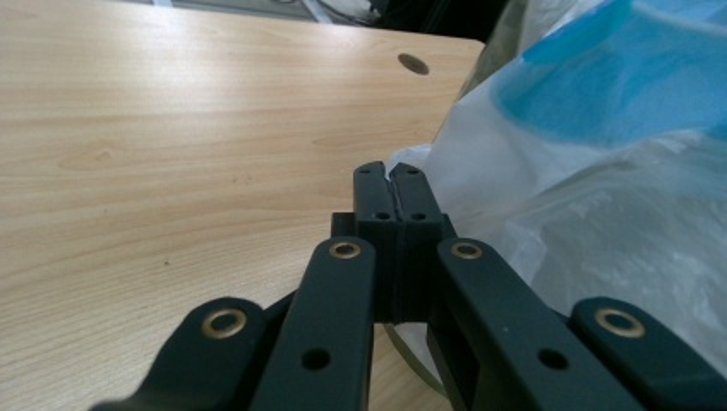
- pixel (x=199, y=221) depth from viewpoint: 240 mm
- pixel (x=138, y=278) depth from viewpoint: 204 mm
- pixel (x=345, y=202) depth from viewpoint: 300 mm
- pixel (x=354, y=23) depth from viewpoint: 2019 mm
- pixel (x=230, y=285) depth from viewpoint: 221 mm
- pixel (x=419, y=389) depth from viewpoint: 225 mm
